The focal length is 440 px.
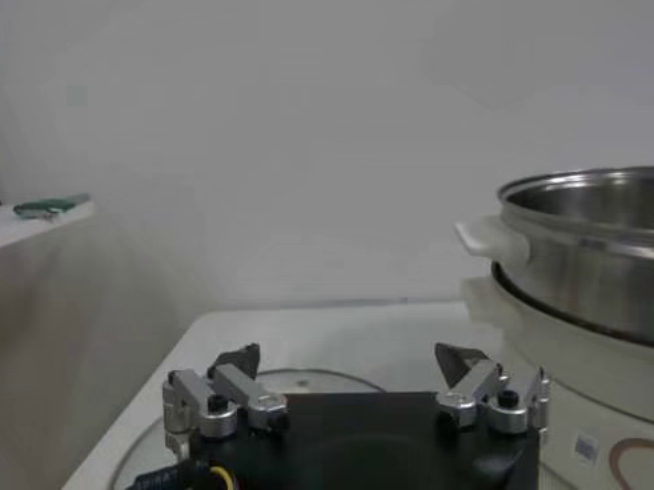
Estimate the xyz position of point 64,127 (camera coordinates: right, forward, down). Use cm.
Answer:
(-40.9, 67.8, -18.3)

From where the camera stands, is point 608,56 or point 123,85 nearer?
point 608,56

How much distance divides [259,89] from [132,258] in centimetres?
34.9

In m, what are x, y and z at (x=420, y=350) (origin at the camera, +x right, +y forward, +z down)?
(0.121, 0.568, 0.138)

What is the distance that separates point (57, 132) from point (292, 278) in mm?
434

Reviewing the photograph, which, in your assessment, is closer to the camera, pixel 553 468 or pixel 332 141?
pixel 553 468

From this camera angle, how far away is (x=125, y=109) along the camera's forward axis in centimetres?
66.5

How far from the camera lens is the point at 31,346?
2.591ft

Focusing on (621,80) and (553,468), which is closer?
(553,468)

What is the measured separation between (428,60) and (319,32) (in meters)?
0.158

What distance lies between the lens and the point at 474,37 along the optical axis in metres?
0.601

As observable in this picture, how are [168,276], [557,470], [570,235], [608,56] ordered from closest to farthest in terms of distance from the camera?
[570,235]
[557,470]
[608,56]
[168,276]

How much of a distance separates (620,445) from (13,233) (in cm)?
58.7

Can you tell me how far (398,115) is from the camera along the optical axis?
25.13 inches

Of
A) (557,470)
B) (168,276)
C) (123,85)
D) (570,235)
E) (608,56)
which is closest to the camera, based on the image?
(570,235)

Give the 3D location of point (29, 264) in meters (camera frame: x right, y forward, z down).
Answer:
(-0.511, 0.745, 0.033)

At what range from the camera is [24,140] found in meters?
0.688

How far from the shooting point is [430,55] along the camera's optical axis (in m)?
0.612

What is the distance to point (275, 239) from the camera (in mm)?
705

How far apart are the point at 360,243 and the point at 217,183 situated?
24.3cm

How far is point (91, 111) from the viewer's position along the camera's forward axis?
669 millimetres

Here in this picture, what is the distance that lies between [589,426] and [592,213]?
0.248m

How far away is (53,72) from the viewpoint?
25.85 inches
